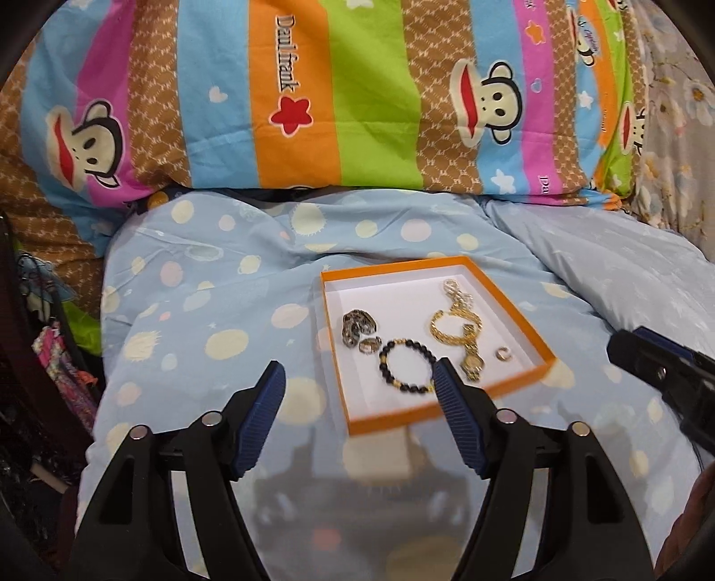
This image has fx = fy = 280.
the gold watch at column 473, row 364 camera depth: 10 inches
measured depth of the striped cartoon-monkey pillow at column 340, row 98: 15 inches
farthest of the silver watch at column 358, row 326 and the orange box at column 447, row 262: the orange box
front-most of pixel column 260, row 327, pixel column 271, row 183: pixel column 260, row 327
measured depth of pixel column 372, row 94: 15 inches
camera depth of pixel column 474, row 416: 3 inches
the gold watch at column 473, row 364 ↔ pixel column 485, row 299 distance: 4 inches
distance to pixel column 402, row 143 minus distance to pixel column 485, row 299: 4 inches
